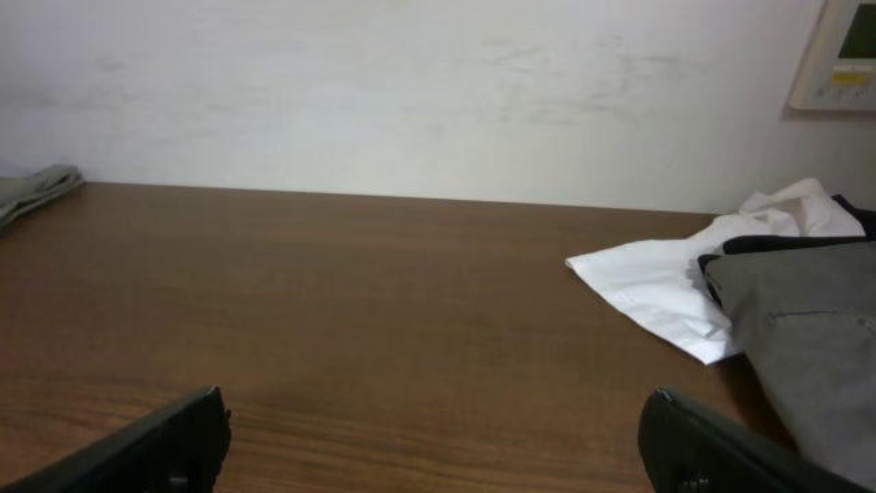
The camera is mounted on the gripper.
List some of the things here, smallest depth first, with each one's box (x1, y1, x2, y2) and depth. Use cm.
- gray folded cloth: [706, 242, 876, 489]; 32.6 cm
- white cloth: [567, 178, 865, 364]; 43.5 cm
- white wall control panel: [790, 0, 876, 111]; 50.7 cm
- gray folded cloth: [0, 164, 83, 227]; 62.8 cm

